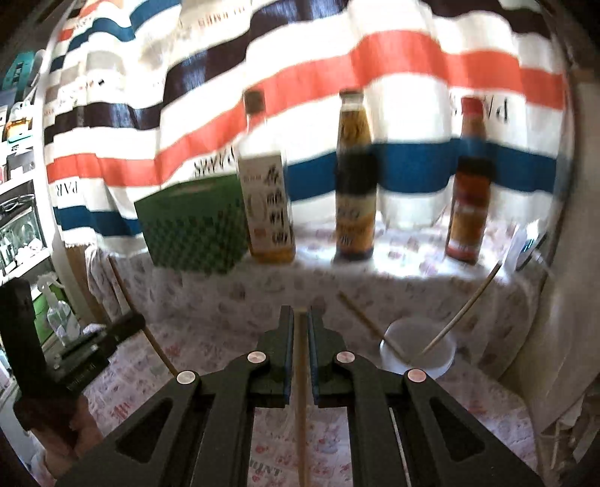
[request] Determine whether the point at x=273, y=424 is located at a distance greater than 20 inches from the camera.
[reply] Nope
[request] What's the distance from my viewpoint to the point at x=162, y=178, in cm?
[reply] 38.4 centimeters
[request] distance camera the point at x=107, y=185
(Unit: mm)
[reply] 344 millimeters
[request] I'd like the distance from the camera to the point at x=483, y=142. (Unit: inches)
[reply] 8.6 inches
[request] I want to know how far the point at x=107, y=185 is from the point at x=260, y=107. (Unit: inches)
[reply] 14.5 inches
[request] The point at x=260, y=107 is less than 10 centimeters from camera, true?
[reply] Nope
